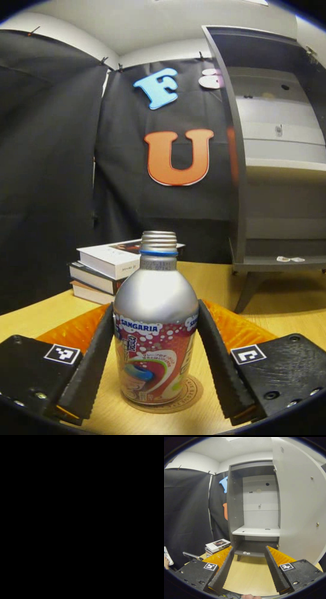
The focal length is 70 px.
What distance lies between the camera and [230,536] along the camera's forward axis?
0.529 meters

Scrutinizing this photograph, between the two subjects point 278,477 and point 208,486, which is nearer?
point 278,477

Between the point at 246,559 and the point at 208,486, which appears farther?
the point at 208,486

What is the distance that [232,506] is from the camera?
55.4 centimetres

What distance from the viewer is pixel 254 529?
60.7 cm

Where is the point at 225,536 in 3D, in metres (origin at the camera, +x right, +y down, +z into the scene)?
(-0.314, 0.326, 1.095)

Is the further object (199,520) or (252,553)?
(199,520)

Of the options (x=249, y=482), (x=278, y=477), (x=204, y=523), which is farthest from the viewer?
(x=204, y=523)

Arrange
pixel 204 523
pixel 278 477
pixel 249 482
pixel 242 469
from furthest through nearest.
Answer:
pixel 204 523
pixel 249 482
pixel 242 469
pixel 278 477

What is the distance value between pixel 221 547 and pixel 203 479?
1282mm

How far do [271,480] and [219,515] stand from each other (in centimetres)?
90.7

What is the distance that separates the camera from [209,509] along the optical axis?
44.74 inches

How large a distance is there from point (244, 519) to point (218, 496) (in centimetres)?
66.6

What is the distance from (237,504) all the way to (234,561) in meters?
0.582

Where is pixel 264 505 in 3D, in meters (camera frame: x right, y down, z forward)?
(0.192, -0.139, 0.690)

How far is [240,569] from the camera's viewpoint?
0.422 metres

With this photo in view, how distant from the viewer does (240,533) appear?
1.690 ft

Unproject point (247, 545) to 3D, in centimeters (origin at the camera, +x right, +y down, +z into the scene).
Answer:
(2.0, 30.3, 65.6)

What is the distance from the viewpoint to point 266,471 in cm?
52.8

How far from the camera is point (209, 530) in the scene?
1118mm

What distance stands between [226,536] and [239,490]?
2.626 feet

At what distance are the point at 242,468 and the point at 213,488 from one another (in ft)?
2.671

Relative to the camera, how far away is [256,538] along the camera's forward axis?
761mm
